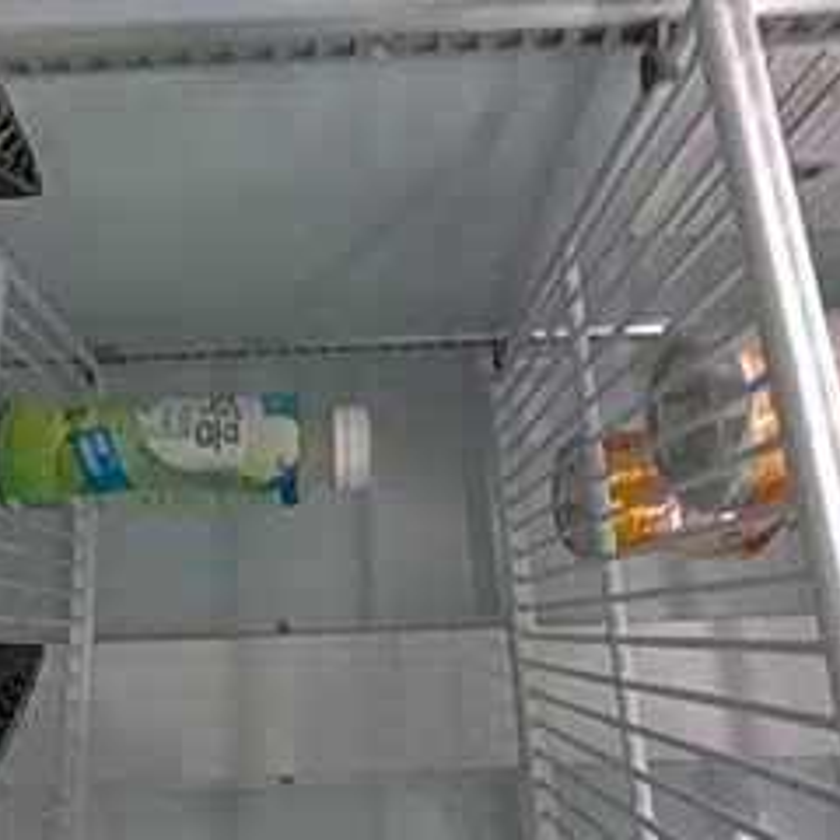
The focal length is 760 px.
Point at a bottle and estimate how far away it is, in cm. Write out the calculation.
Location: (180, 449)
Edges: (182, 397), (182, 502)
Size in the image = 502 - 397 = 105 px
Physical size ≈ 4.9 cm
Depth = focal length · physical size / size in the image = 760 · 4.9 / 105 = 35.5 cm
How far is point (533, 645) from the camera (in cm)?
47.3
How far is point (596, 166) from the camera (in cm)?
33.3
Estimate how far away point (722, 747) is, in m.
0.46
